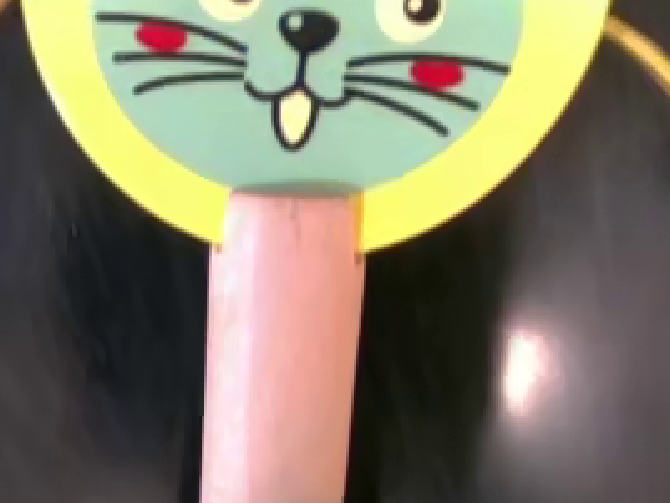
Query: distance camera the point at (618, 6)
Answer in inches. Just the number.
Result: 3.3
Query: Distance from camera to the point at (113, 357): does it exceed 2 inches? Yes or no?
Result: yes
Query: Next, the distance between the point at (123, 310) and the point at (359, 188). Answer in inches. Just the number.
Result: 1.2
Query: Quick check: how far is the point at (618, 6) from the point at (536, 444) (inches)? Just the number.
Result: 1.9
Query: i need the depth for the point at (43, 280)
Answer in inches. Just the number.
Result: 3.4
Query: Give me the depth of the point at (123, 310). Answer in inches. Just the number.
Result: 3.5
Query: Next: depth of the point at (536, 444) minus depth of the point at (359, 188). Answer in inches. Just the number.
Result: 0.8
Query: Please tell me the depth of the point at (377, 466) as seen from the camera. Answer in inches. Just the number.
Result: 3.8
